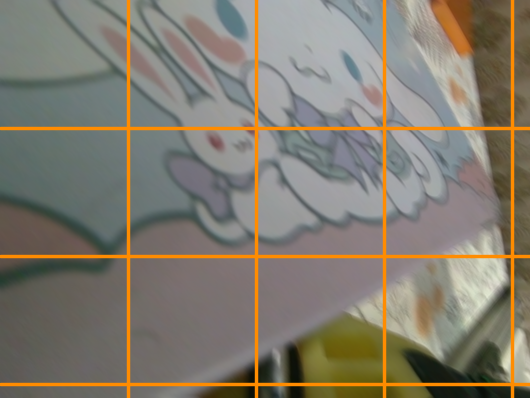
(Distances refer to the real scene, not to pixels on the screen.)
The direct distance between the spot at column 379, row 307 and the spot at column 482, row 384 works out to 19.8 cm.
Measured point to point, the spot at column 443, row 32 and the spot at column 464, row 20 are 5.2 cm apart.
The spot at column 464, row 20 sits 47.7 cm from the camera.
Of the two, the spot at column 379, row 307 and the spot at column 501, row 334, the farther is the spot at column 501, row 334.
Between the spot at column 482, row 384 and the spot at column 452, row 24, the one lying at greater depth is the spot at column 452, row 24.
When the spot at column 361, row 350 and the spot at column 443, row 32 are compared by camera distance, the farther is the spot at column 443, row 32.
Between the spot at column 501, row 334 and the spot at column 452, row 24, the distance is 45.3 cm.
